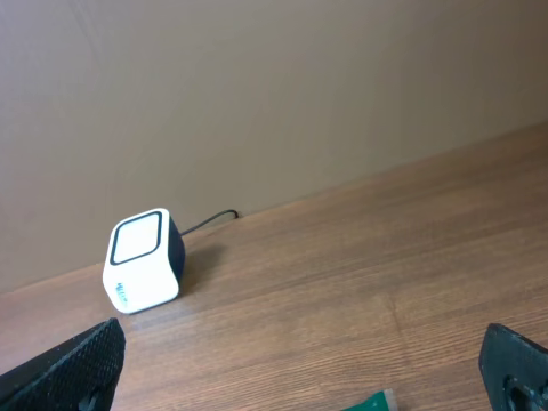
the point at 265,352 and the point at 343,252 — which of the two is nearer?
the point at 265,352

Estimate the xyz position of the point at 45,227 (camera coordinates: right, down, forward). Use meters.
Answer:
(-0.394, 0.039, 0.669)

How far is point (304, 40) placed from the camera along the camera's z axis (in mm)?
525

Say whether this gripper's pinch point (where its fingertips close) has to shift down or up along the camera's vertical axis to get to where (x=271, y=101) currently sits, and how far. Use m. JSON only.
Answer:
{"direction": "up", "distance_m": 0.193}

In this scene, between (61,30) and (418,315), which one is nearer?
(418,315)

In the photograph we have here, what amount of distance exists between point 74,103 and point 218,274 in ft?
1.112

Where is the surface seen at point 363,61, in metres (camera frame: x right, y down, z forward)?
(0.132, -0.213, 0.534)

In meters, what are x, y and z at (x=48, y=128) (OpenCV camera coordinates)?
(-0.344, -0.118, 0.592)

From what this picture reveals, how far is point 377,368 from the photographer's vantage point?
0.289 meters

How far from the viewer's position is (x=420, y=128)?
0.575m

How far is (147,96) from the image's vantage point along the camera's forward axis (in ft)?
1.859

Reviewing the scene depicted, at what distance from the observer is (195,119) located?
580 mm

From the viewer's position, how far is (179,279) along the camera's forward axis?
515 mm

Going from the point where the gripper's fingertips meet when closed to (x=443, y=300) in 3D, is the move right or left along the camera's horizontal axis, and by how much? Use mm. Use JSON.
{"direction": "right", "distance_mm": 146}

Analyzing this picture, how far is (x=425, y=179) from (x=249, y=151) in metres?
0.276

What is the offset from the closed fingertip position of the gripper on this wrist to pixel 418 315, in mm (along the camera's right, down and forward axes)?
(121, 64, 225)

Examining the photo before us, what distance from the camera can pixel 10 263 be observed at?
0.702 metres

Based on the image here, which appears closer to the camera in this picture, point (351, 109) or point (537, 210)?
point (537, 210)

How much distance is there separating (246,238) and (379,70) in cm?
32.3

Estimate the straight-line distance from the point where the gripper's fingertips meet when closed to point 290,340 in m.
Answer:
0.273

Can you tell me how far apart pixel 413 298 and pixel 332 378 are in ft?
0.354

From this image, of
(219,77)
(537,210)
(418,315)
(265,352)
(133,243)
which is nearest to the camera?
(418,315)

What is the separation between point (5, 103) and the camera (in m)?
0.577

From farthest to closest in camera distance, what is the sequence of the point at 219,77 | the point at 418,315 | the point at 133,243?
the point at 219,77
the point at 133,243
the point at 418,315

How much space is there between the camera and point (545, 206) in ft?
1.266

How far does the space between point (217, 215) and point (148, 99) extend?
0.701 feet

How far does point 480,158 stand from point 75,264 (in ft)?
2.336
